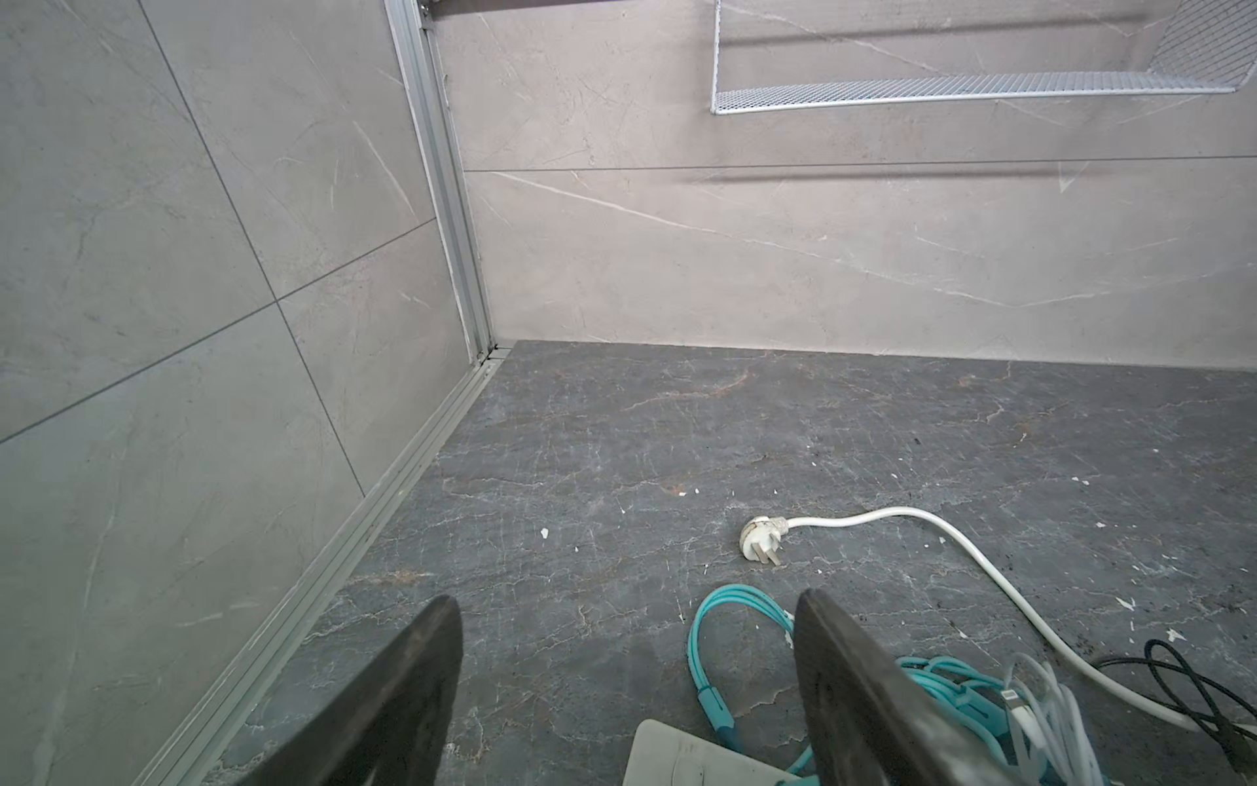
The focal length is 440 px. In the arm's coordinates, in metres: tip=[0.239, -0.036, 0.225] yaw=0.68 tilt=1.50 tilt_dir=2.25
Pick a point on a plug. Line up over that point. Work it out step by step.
Plug: at (766, 528)
Where the gripper would land: below the picture
Offset right in the picture: about 0.107 m
Offset up in the picture: about 0.183 m
Picture right, in the arm's axes = (cos(yaw), sin(yaw)) = (cos(0.68), sin(0.68)) = (0.778, 0.629)
Picture up, in the arm's axes = (-sin(yaw), cos(yaw)) = (-0.629, 0.778)
Move = offset right * picture right + offset up * picture up = 0.107 * (0.778, 0.629) + 0.183 * (-0.629, 0.778) = (-0.032, 0.210) m
New position = tip + move = (0.239, -0.036) + (-0.032, 0.210) = (0.207, 0.174) m
Distance to move = sqrt((-0.032)^2 + 0.210^2) = 0.212 m
Already lined up (within 0.02 m)? 0.212 >= 0.02, so no
